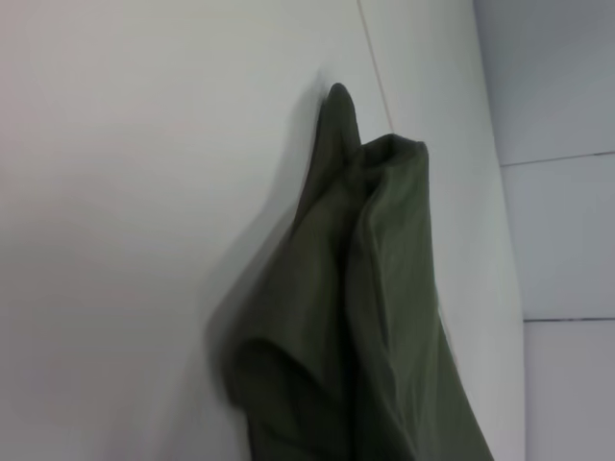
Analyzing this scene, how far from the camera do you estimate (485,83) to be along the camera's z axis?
0.930 m

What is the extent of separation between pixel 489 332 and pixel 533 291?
1.702 ft

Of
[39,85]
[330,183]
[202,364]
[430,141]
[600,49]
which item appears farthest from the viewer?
[600,49]

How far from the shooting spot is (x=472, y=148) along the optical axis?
2.343 ft

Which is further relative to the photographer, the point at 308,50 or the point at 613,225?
the point at 613,225

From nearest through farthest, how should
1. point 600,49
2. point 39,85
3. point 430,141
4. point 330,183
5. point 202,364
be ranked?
point 39,85 < point 202,364 < point 330,183 < point 430,141 < point 600,49

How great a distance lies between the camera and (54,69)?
121 millimetres

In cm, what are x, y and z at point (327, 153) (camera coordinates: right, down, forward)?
(1.1, -3.4, 24.5)

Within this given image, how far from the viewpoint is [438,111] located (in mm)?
529

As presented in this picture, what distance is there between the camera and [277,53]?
0.733 ft

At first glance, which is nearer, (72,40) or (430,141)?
(72,40)

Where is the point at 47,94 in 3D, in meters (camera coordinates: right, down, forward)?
(-0.051, -0.028, 0.119)

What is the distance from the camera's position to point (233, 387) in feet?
0.569

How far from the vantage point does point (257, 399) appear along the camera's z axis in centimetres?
17.8

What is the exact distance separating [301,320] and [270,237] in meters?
0.033

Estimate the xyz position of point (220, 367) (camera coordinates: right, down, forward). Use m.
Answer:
(-0.023, 0.038, 0.168)

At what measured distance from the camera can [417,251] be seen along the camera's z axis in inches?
10.00

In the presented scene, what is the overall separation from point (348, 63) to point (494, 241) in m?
0.611

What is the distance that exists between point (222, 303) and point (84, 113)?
0.227ft

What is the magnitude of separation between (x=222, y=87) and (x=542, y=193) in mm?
965

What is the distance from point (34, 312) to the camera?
11.2 cm

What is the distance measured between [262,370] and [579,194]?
3.223ft

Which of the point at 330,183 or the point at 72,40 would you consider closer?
the point at 72,40
